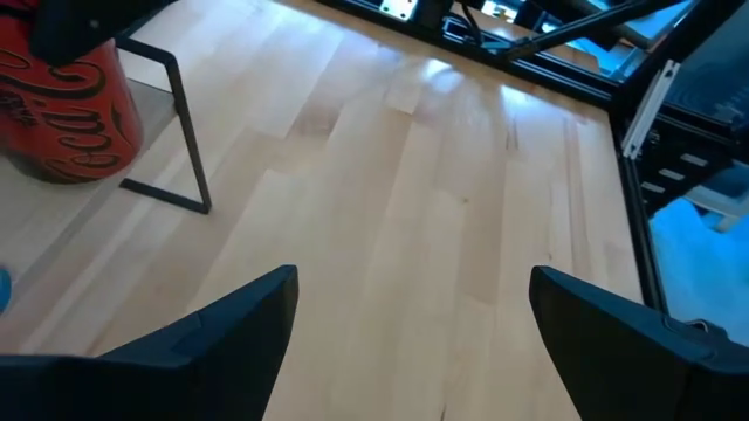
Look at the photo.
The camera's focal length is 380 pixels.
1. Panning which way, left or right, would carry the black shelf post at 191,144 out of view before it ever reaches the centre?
right
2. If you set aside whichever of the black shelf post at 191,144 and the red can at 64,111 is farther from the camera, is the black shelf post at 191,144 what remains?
no
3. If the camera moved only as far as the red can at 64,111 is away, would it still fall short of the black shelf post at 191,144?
yes
